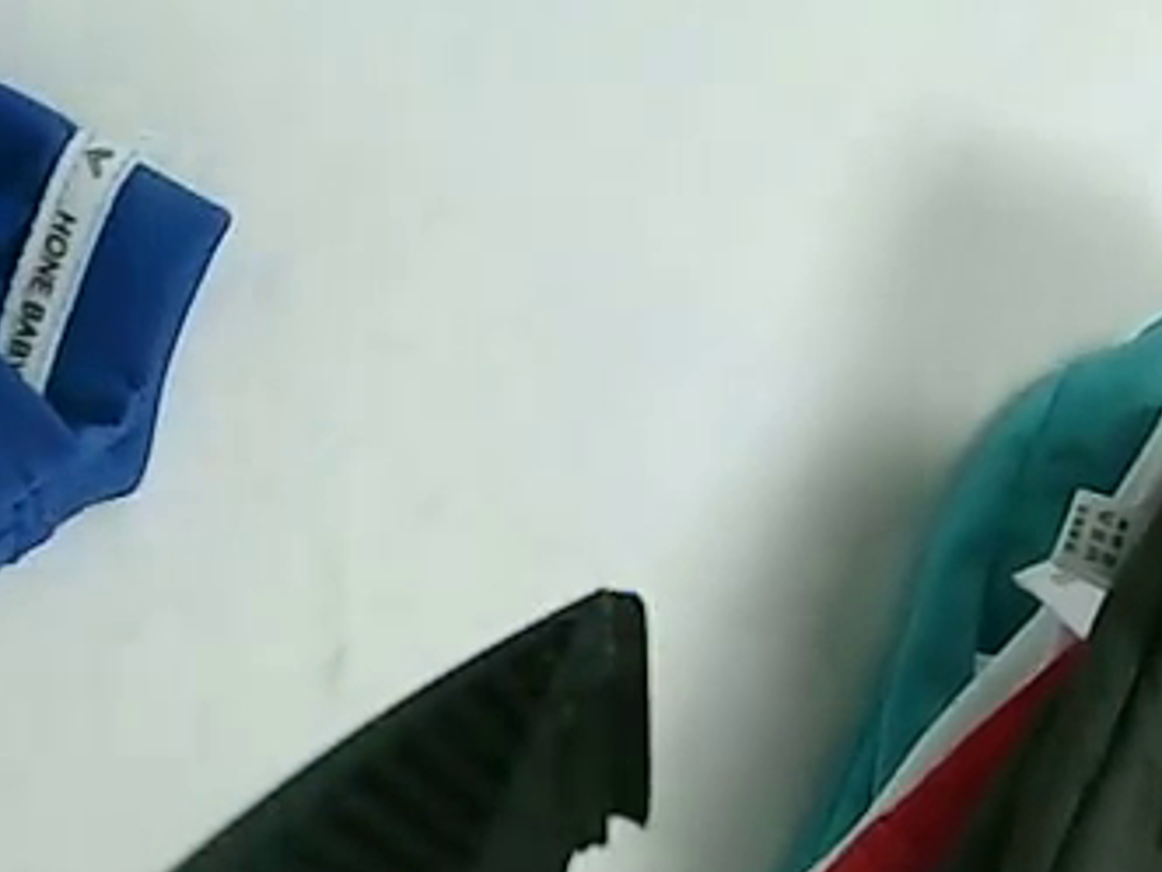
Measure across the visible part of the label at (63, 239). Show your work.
Physical span ≈ 4.0 cm
Endpoints: (14, 366), (103, 141)
Apparent span = √((103 - 14)² + (366 - 141)²) = 242 px
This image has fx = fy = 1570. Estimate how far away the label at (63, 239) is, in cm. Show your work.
Depth = focal length × physical span / apparent span = 1570 × 4.0 / 242 = 26.0 cm
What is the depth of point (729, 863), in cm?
28.3
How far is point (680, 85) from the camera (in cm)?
30.9
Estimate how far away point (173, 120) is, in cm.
28.1
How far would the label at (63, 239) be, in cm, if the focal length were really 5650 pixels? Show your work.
Depth = focal length × physical span / apparent span = 5650 × 4.0 / 242 = 93.4 cm
